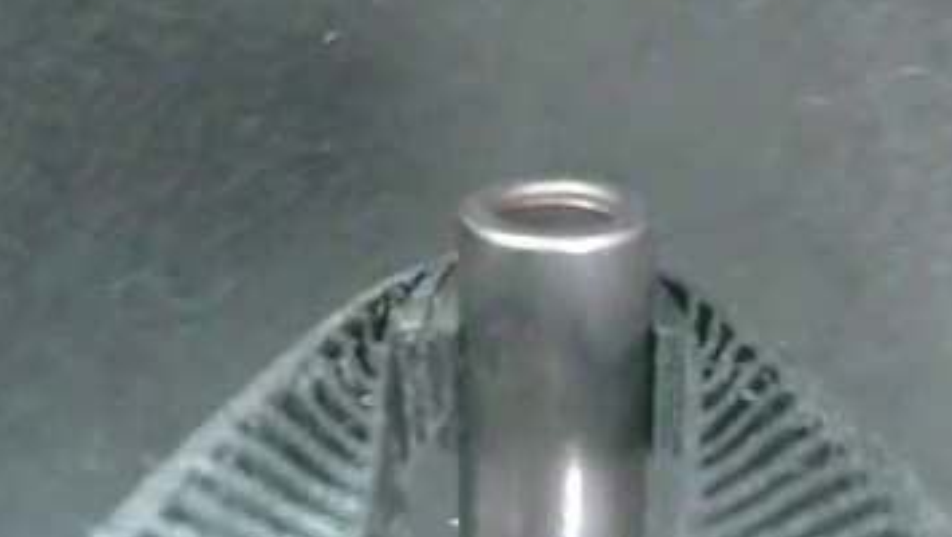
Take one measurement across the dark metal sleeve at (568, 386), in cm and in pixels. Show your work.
True size ≈ 2.0 cm
Endpoints: (457, 386), (652, 386)
Apparent size = 652 - 457 = 195 px
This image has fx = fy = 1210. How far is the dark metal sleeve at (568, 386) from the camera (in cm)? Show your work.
Depth = focal length × true size / apparent size = 1210 × 2.0 / 195 = 12.4 cm
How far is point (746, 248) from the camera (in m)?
0.192
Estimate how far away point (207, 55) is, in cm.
20.1
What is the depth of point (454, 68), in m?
0.197
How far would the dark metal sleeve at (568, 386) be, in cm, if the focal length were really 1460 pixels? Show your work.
Depth = focal length × true size / apparent size = 1460 × 2.0 / 195 = 15.0 cm
